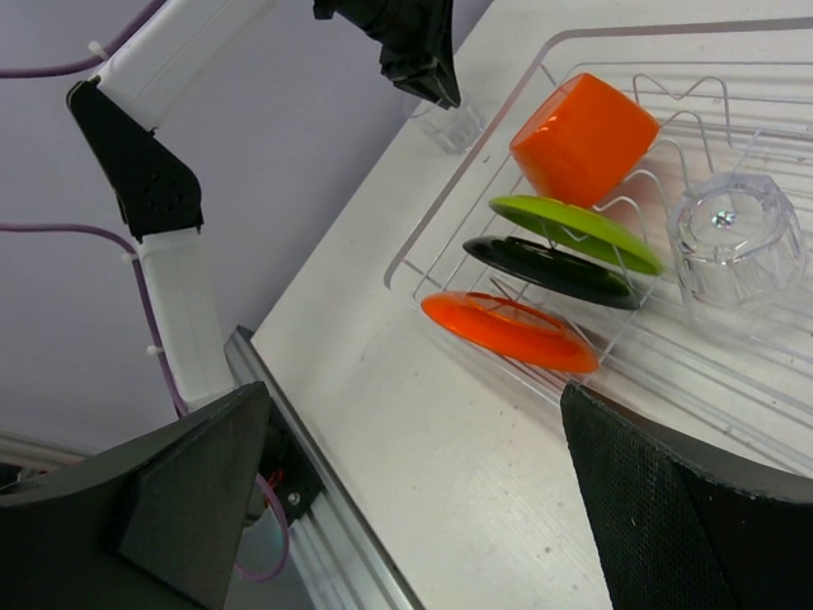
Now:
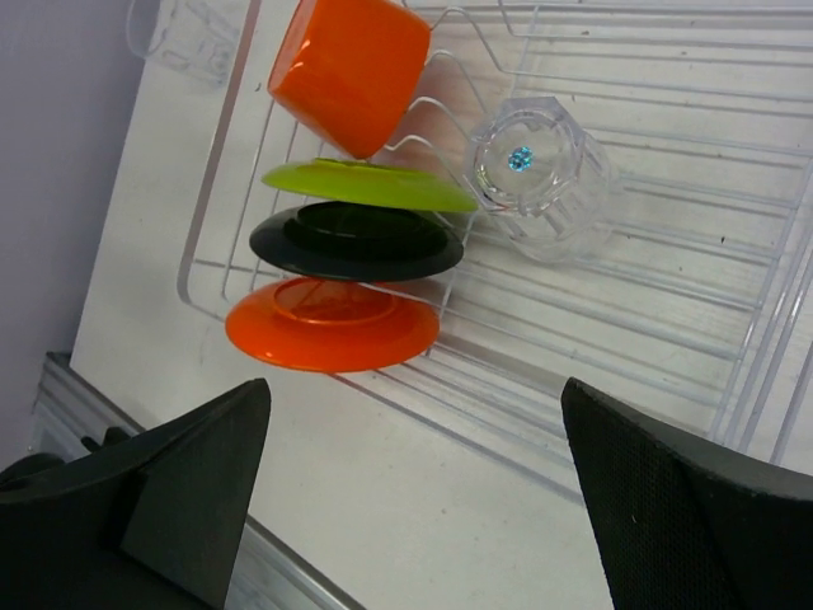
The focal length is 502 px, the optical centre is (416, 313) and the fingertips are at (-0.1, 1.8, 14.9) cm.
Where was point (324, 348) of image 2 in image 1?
[502, 337]
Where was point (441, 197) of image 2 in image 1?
[636, 246]
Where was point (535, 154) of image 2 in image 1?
[739, 218]
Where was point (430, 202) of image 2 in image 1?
[626, 244]
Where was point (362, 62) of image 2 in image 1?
[596, 137]
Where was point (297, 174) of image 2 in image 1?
[519, 199]
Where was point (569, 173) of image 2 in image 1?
[769, 238]
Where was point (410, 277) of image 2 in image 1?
[587, 304]
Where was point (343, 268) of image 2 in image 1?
[536, 274]
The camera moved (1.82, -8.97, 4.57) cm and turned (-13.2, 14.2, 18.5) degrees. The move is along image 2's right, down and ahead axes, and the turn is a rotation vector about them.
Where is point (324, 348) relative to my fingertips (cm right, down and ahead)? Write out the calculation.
Same point in image 1: (502, 337)
Lens distortion: small
With the camera's turn undone = (502, 337) rotated by (13.2, -14.2, -18.5) degrees = (363, 213)
Shift in y = 213 - 348 = -135 px
Pixels from centre = 213 - 313 = -100 px
Depth = (focal length * move down - pixels from centre * move ahead) / shift = (502 * (-8.97) - (-100) * 4.57) / (-135) = (-4502.94 - (-457)) / (-135) = -4045.94 / (-135) = 30.0 cm
Right of the camera = (x - centre x) * depth / focal length = (324 - 416) * 30.0 / 502 = -5.5 cm
Down from the camera = (y - centre y) * depth / focal length = (348 - 313) * 30.0 / 502 = 2.1 cm
Offset = (right, down, depth) - fingertips = (-5.5, 2.1, 30.0) - (-0.1, 1.8, 14.9) = (-5.4, 0.3, 15.1) cm
Between the fingers? no
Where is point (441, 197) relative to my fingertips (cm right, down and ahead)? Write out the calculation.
Same point in image 1: (636, 246)
Lens distortion: small
With the camera's turn undone = (636, 246) rotated by (13.2, -14.2, -18.5) degrees = (461, 84)
Shift in y = 84 - 197 = -113 px
Pixels from centre = 84 - 313 = -229 px
Depth = (focal length * move down - pixels from centre * move ahead) / shift = (502 * (-8.97) - (-229) * 4.57) / (-113) = (-4502.94 - (-1046.53)) / (-113) = -3456.41 / (-113) = 30.6 cm
Right of the camera = (x - centre x) * depth / focal length = (441 - 416) * 30.6 / 502 = 1.5 cm
Down from the camera = (y - centre y) * depth / focal length = (197 - 313) * 30.6 / 502 = -7.1 cm
Offset = (right, down, depth) - fingertips = (1.5, -7.1, 30.6) - (-0.1, 1.8, 14.9) = (1.6, -8.9, 15.7) cm
Between the fingers? no
